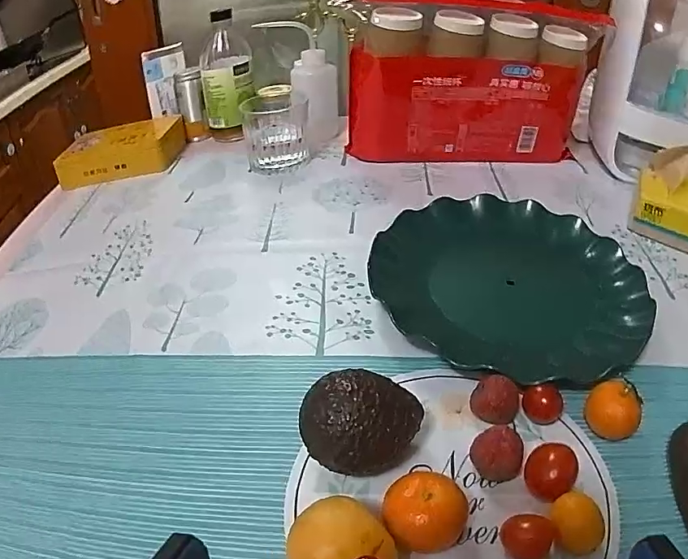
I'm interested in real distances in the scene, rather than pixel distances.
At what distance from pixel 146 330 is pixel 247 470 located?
17.2cm

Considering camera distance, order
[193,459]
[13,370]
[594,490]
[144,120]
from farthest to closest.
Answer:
[144,120], [13,370], [193,459], [594,490]

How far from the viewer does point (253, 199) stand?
0.56 meters

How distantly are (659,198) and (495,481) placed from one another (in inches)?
15.07

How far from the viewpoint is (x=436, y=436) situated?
0.996 ft

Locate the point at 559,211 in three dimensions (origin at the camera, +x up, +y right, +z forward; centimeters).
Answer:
(8.5, 23.5, 52.1)

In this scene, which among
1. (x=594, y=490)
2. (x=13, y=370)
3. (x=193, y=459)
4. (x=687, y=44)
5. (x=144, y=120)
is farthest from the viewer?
(x=144, y=120)

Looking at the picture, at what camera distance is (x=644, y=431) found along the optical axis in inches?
11.50

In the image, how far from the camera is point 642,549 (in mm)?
83

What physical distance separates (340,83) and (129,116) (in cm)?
36.7

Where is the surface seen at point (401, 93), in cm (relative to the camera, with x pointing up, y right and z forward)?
(21.5, 5.8, 54.1)

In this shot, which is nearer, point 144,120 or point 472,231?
point 472,231

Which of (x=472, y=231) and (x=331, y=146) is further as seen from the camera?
(x=331, y=146)

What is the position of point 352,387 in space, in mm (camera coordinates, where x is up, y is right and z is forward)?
(-59, 4, 268)

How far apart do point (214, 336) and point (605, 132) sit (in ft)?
1.76

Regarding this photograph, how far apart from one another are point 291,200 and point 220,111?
233mm

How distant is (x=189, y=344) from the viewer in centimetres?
38.3

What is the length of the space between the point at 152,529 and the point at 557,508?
242 millimetres

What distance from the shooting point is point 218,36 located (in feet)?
2.06

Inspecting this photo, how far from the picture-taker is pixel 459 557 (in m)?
0.24

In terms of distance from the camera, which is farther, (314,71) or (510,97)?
(314,71)

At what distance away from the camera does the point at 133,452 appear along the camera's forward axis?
1.010ft

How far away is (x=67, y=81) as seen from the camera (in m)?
1.65
